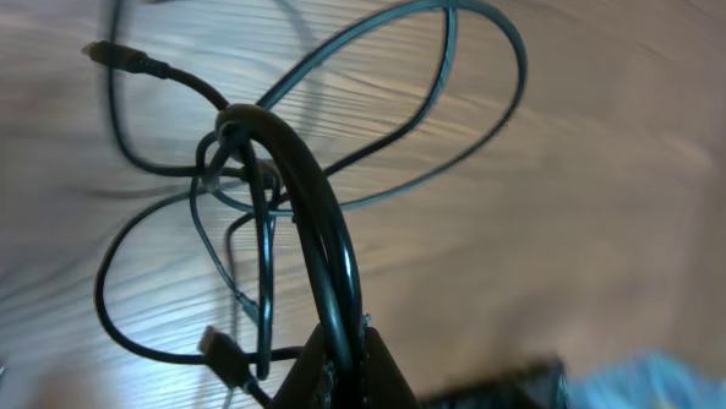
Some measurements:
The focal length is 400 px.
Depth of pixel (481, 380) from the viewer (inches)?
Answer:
I'd estimate 21.8in.
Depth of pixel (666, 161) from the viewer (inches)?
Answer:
I'd estimate 27.1in.
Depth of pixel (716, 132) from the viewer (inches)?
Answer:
I'd estimate 30.1in.
